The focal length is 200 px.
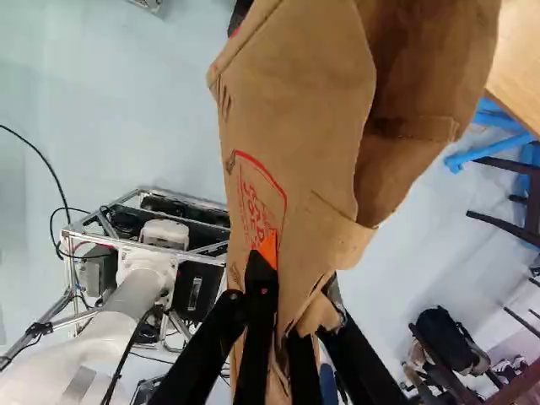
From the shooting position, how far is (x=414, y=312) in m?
1.835

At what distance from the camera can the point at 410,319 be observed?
1.868m

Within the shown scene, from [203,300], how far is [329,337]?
2.751ft

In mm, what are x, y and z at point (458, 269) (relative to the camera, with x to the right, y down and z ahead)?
(1521, 486, 1673)

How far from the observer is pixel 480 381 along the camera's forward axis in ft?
8.175

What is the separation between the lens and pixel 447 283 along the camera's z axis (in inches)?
67.93

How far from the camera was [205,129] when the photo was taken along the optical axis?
1042mm

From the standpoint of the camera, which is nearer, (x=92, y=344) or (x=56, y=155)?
(x=92, y=344)

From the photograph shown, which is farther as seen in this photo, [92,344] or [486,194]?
[486,194]

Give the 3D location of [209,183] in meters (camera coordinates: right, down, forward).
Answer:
(-0.397, -0.163, 1.169)

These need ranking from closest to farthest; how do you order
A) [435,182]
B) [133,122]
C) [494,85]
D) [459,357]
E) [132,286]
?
[494,85]
[132,286]
[133,122]
[435,182]
[459,357]

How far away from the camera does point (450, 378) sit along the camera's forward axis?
1.443 meters

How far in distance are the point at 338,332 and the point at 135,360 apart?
2.409 meters

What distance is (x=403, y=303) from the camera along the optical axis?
5.796 ft

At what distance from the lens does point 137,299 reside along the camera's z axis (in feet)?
1.934

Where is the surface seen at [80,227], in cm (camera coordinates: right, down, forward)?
(-63.9, 5.0, 64.1)

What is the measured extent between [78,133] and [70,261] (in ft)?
2.323

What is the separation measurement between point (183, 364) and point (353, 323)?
85mm

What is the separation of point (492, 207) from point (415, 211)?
2.070ft

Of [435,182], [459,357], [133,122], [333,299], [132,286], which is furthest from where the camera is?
[459,357]

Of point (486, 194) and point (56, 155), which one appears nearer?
point (56, 155)

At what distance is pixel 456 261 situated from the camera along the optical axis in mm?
1634

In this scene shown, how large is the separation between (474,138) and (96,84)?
208.4cm
